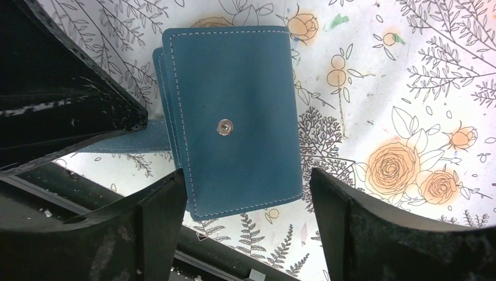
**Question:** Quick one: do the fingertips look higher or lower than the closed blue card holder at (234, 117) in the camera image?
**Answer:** The fingertips are lower in the camera image.

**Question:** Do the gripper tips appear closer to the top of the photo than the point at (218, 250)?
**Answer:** Yes.

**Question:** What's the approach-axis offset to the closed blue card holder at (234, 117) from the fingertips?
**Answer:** Close to 18 millimeters.

